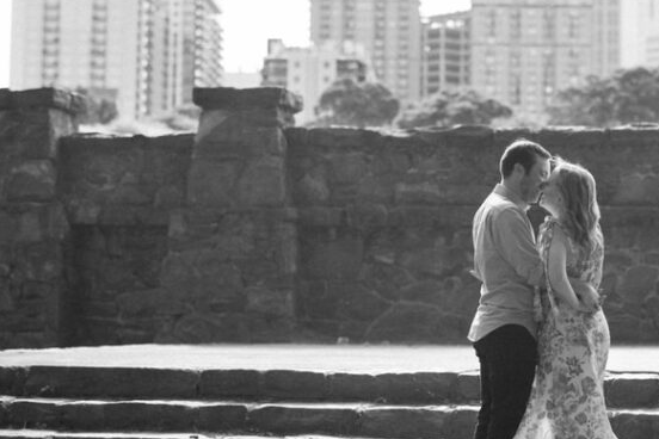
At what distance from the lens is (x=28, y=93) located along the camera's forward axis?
11749mm

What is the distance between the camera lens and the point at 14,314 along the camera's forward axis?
11646mm

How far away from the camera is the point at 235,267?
441 inches

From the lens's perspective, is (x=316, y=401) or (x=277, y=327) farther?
(x=277, y=327)

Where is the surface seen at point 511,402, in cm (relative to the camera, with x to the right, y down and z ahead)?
(71, 72, 535)

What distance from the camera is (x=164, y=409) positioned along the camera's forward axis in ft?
22.9

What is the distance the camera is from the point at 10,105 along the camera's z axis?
11.9 m

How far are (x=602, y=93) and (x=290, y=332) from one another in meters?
53.9

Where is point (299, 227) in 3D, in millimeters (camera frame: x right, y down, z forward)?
(-247, 63, 11278)

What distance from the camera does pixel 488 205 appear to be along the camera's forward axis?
5.47 meters

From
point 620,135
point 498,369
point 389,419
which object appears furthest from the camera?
point 620,135

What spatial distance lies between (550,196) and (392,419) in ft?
5.67

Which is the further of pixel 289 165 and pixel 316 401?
pixel 289 165

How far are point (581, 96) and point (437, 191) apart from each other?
56051mm

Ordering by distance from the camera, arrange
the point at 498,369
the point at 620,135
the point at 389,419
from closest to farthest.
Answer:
the point at 498,369 → the point at 389,419 → the point at 620,135

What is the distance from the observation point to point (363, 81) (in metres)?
74.1

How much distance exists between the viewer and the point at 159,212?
11540 mm

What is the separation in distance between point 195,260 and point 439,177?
2109mm

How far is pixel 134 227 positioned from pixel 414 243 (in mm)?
2426

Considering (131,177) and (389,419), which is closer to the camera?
(389,419)

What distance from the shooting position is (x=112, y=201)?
461 inches

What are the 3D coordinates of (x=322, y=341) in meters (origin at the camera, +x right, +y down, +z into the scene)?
(-0.05, 0.99, 11.08)

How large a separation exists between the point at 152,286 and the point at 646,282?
4115 mm
